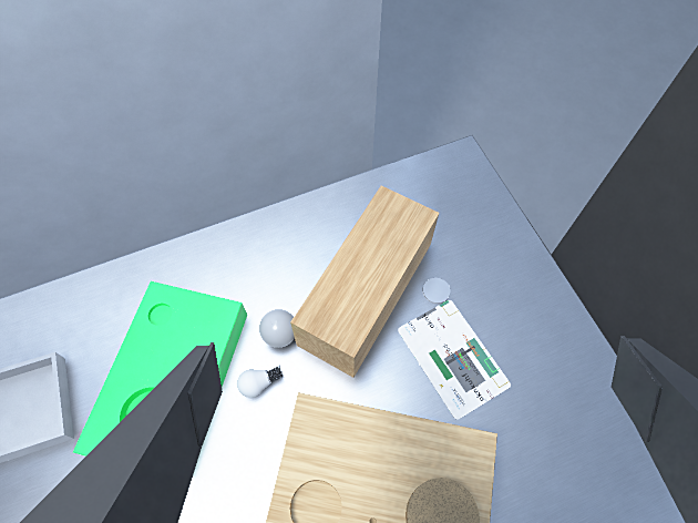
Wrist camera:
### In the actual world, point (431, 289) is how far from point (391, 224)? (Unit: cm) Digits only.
7.2

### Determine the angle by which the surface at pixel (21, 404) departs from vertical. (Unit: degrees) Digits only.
90

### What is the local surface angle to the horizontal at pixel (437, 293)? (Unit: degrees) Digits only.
0

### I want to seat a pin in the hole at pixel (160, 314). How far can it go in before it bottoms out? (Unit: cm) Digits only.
0.4

